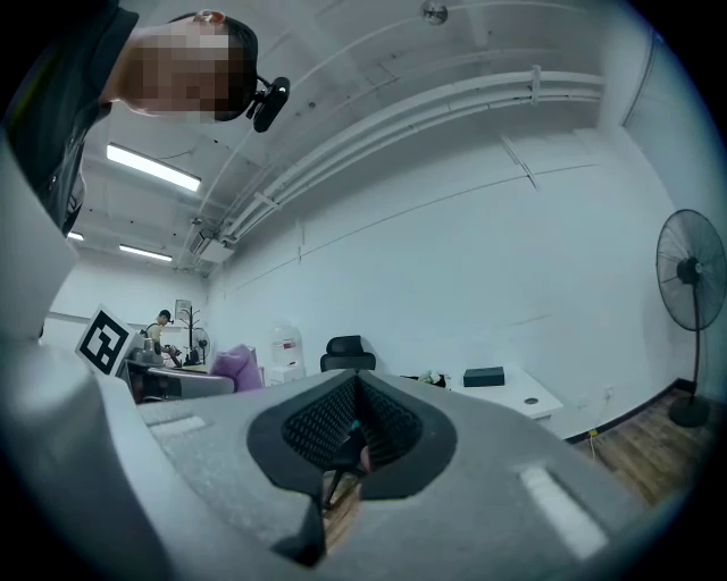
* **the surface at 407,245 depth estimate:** 1.399 m
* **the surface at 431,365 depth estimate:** 1.169 m
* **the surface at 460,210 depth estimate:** 1.201 m
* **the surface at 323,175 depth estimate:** 1.557 m
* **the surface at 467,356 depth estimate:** 1.053 m
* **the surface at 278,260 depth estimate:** 2.326 m
